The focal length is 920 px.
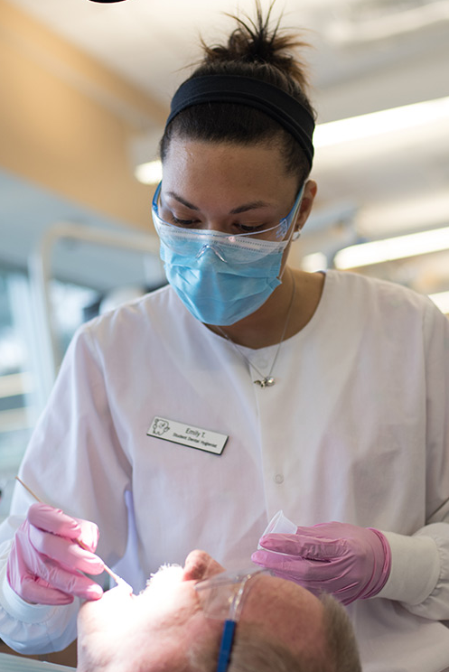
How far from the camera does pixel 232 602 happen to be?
3.58ft

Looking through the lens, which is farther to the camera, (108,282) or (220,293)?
(108,282)

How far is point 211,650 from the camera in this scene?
3.45 ft

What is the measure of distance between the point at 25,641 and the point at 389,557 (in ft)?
1.81

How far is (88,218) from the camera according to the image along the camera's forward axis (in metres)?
4.65

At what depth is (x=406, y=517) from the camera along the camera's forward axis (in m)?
1.48

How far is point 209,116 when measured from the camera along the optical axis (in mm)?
1430

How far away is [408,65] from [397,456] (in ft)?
11.4

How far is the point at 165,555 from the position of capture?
1.48m

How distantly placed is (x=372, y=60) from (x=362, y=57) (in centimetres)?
11

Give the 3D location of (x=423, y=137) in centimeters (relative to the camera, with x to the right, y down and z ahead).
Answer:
(122, -122, 565)

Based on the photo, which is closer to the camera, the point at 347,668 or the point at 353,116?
the point at 347,668

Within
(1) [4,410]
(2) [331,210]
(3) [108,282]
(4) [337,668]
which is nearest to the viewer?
(4) [337,668]

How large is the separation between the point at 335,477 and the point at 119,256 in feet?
13.5

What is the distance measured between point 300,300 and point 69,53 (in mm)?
3134

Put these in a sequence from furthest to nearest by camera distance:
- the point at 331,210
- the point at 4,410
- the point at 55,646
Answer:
the point at 4,410, the point at 331,210, the point at 55,646

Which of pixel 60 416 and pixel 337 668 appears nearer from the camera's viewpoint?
pixel 337 668

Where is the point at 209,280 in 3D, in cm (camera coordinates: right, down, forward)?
(-2, -9, 145)

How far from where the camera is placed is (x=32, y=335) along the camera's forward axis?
5612 mm

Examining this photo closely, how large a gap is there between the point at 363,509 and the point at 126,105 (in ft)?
12.3

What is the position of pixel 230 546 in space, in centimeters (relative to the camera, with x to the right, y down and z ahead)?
(1, 33, 144)

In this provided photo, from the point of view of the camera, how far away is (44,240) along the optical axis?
10.5ft

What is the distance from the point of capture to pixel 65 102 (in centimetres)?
445
